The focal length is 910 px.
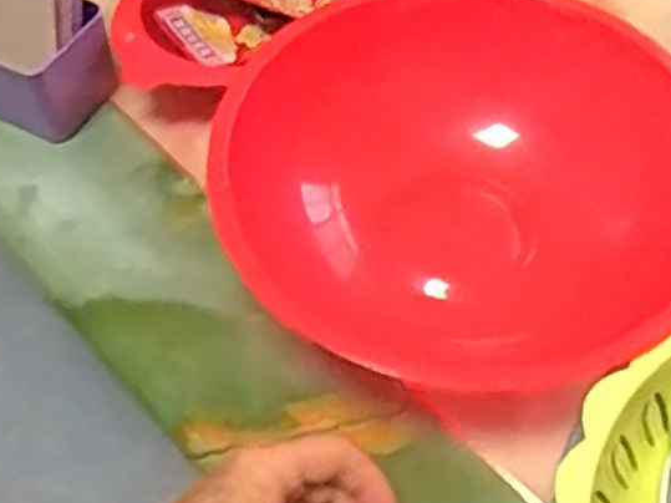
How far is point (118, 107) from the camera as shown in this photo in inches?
21.99

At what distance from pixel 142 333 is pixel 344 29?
0.20 meters

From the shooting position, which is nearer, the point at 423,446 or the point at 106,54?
the point at 423,446

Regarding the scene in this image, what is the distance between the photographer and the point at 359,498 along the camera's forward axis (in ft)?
1.25

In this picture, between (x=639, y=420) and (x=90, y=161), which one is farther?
(x=90, y=161)

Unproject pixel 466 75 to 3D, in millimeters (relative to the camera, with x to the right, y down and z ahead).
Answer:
(72, -97, 498)

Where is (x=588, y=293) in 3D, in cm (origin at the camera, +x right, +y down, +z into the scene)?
(12.0, 2.0, 43.1)

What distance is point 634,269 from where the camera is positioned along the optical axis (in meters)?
0.42

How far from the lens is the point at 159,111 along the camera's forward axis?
0.56 meters

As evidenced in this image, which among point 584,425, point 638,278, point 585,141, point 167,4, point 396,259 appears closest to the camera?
point 584,425

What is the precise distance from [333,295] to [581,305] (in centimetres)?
11.9

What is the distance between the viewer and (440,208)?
51.1 centimetres

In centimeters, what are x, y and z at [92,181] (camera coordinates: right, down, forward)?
(-14.2, -4.1, 53.2)

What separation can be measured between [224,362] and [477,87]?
0.664 feet

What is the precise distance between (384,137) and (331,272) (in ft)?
0.40

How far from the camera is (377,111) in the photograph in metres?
0.50

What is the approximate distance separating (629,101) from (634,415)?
0.15 meters

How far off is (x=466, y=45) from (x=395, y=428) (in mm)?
209

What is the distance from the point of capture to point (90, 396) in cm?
105.1

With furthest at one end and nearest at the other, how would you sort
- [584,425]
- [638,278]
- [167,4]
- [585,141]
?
[167,4] → [585,141] → [638,278] → [584,425]

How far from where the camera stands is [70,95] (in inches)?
21.35

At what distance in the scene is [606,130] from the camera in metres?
0.45

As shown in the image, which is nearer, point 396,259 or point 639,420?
point 639,420
